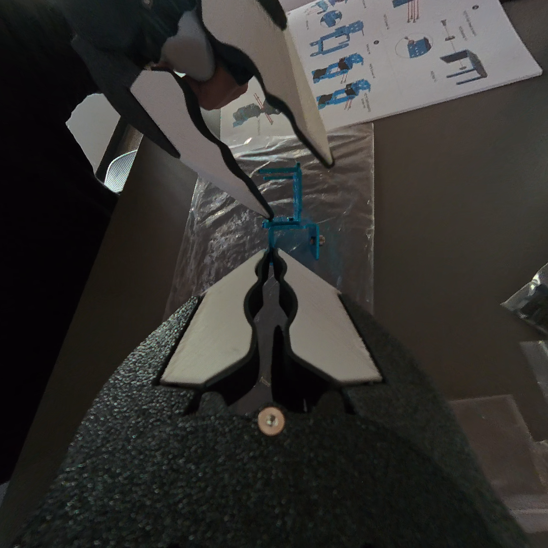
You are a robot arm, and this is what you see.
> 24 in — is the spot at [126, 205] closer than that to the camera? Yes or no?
Yes
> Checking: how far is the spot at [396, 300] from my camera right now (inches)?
Around 6.5 in.
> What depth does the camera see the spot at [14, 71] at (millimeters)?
215 mm or so.
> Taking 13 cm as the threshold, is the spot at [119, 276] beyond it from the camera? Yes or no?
Yes
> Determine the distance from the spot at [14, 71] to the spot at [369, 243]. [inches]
I get 14.2 in.
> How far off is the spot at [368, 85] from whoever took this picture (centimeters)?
The spot at [368, 85] sits about 22.9 cm away.
